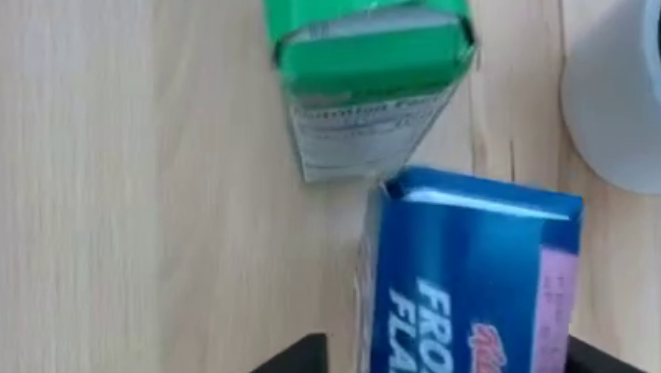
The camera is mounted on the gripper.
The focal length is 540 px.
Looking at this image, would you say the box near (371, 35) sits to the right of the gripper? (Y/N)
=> N
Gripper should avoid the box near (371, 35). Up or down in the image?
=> down
